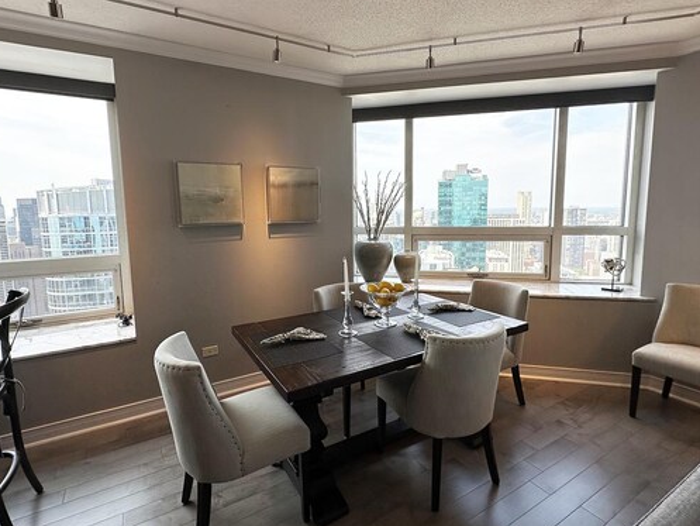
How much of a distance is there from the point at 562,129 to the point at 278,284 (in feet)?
9.69

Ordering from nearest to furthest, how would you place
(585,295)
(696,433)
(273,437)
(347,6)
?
(273,437) → (347,6) → (696,433) → (585,295)

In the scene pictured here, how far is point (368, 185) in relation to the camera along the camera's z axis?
3.76 meters

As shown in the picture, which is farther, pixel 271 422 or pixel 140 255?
pixel 140 255

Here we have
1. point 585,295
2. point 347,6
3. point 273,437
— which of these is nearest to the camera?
point 273,437

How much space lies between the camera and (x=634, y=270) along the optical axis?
3.37 meters

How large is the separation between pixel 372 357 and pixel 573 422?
172 cm

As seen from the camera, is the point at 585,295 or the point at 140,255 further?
the point at 585,295

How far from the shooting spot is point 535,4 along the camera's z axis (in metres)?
2.12

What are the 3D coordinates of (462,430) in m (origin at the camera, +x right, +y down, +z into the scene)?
(0.54, 0.80, 1.83)

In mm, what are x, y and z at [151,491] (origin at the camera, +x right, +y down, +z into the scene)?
(-1058, 1208, 1990)

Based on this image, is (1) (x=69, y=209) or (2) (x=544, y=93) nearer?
(1) (x=69, y=209)

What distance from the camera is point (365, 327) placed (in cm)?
228

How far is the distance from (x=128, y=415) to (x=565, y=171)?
4166 millimetres

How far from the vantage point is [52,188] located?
268cm

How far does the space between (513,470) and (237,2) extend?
10.0ft

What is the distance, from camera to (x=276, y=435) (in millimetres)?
1654

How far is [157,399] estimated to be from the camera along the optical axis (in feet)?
9.04

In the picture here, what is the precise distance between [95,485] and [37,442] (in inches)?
27.9

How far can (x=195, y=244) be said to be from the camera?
2768 millimetres

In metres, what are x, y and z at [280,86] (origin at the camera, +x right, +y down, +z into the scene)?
(-0.57, -1.45, 2.97)

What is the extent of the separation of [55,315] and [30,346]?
41 centimetres

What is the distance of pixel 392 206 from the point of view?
354 centimetres
